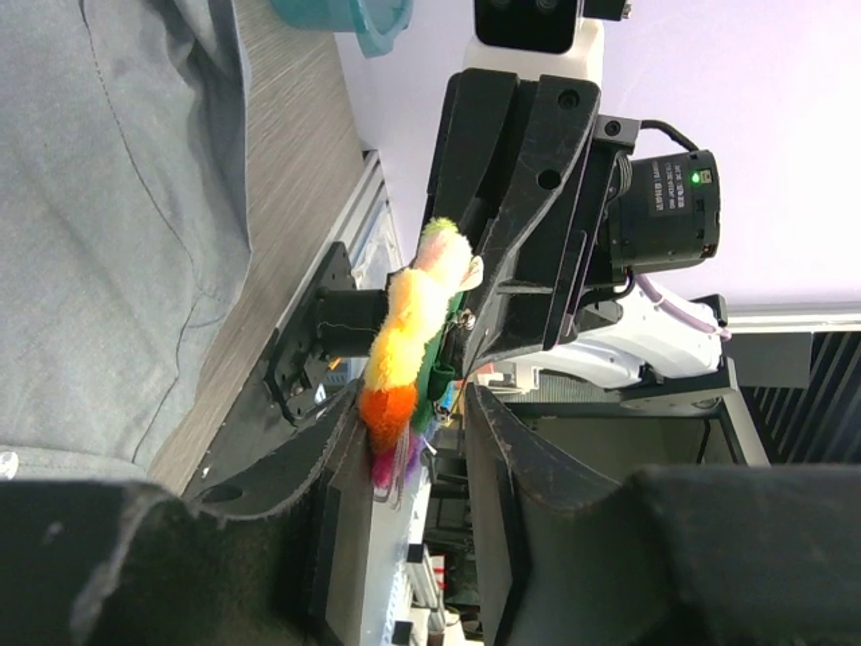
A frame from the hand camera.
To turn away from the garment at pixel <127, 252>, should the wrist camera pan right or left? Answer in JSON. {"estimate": "right"}
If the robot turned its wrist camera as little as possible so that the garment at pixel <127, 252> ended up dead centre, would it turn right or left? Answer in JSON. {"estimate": "left"}
